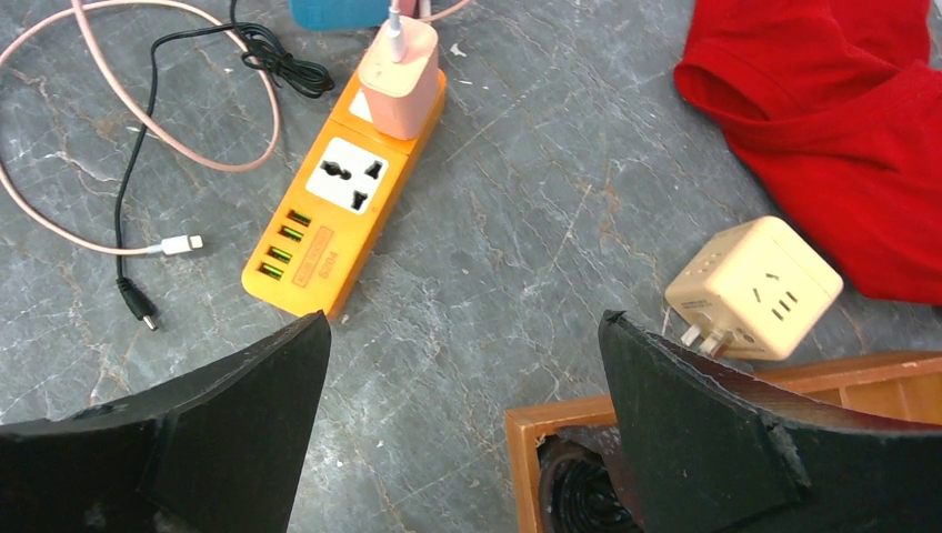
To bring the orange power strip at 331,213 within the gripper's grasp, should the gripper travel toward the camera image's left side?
yes

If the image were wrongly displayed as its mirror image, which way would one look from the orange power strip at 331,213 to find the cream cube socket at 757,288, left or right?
left

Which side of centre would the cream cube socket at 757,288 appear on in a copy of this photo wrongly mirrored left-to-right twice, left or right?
right

